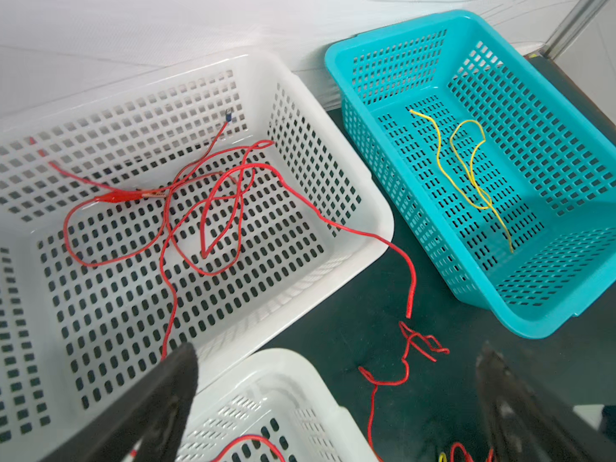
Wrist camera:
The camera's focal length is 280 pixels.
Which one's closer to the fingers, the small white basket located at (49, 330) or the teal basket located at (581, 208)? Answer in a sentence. That's the small white basket.
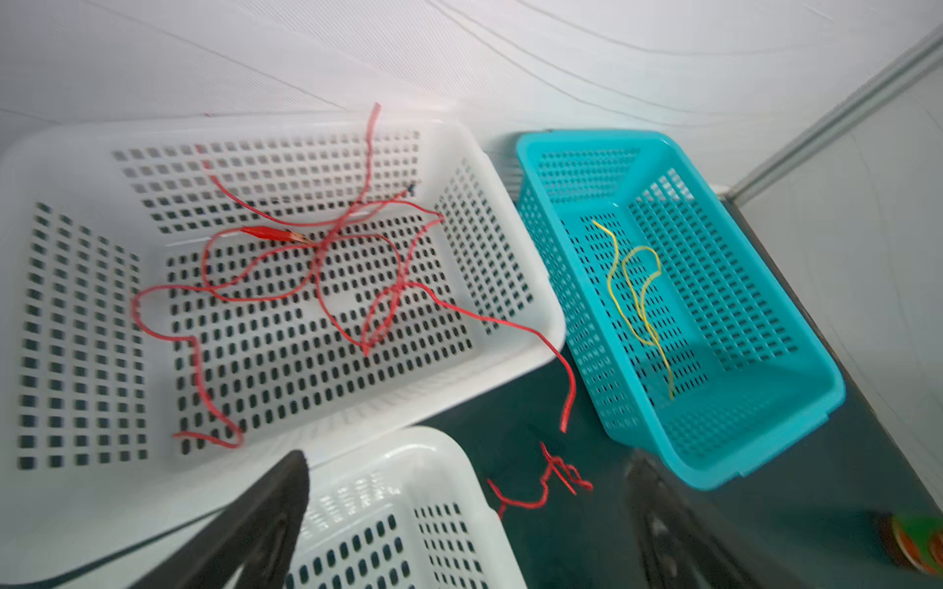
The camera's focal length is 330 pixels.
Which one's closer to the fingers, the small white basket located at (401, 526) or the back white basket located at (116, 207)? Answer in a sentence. That's the small white basket.
